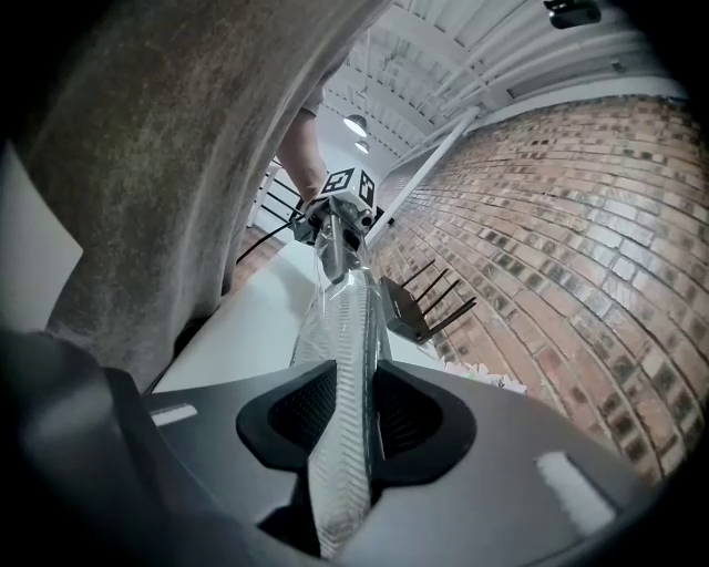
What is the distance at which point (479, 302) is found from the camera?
19.57 inches

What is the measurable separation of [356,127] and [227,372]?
11.222 ft

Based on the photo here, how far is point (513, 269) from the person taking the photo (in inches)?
17.04

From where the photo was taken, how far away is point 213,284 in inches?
7.06

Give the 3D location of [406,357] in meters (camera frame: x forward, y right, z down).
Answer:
(0.411, 0.128, 0.209)

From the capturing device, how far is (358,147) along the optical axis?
3.991 meters

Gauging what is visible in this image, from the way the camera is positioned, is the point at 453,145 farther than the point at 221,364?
Yes

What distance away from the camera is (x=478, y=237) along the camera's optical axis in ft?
2.119

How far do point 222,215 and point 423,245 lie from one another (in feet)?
3.474

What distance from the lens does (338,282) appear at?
20.5 centimetres

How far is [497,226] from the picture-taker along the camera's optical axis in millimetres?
566

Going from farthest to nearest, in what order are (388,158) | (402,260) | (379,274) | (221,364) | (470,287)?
1. (388,158)
2. (379,274)
3. (402,260)
4. (470,287)
5. (221,364)

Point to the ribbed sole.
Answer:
[348,332]

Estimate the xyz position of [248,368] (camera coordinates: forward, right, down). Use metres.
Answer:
(0.180, -0.143, 0.117)

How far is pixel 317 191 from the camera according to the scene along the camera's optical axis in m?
0.276

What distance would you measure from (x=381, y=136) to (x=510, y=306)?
5249mm

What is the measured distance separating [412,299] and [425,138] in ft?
10.567

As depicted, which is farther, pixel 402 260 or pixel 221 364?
pixel 402 260
